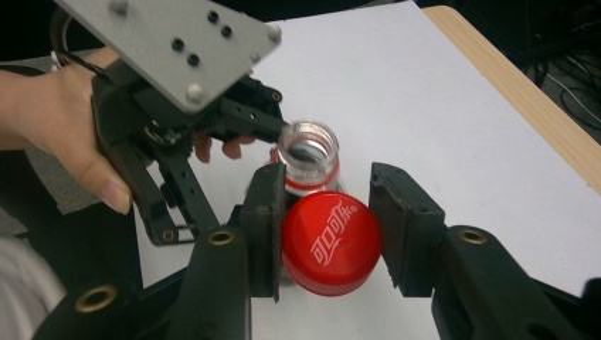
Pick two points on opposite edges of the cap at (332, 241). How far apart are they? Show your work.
Real size ≈ 2.9 cm
Endpoints: (332, 190), (332, 295)
Size in pixels = 295 − 190 = 105 px
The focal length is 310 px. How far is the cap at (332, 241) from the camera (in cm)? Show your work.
Depth = focal length × real size ÷ size in pixels = 310 × 2.9 ÷ 105 = 8.6 cm
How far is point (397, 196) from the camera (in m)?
0.081
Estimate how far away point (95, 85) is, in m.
0.139
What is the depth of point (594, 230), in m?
0.330
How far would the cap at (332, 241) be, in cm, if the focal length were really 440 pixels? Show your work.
Depth = focal length × real size ÷ size in pixels = 440 × 2.9 ÷ 105 = 12.2 cm
